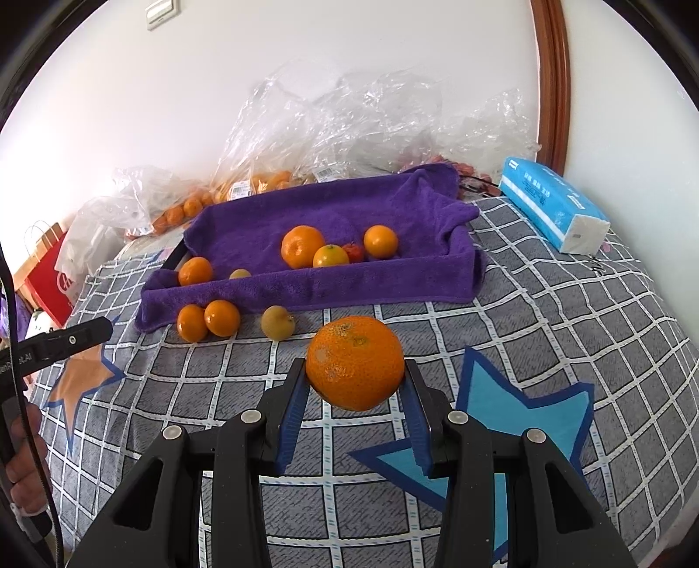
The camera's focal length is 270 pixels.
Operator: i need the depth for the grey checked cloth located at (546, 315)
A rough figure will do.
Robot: 18 centimeters
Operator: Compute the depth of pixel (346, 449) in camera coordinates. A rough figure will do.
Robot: 14 centimeters
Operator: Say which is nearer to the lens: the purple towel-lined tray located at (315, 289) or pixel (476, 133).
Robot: the purple towel-lined tray located at (315, 289)
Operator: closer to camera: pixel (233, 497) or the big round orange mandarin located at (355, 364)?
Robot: pixel (233, 497)
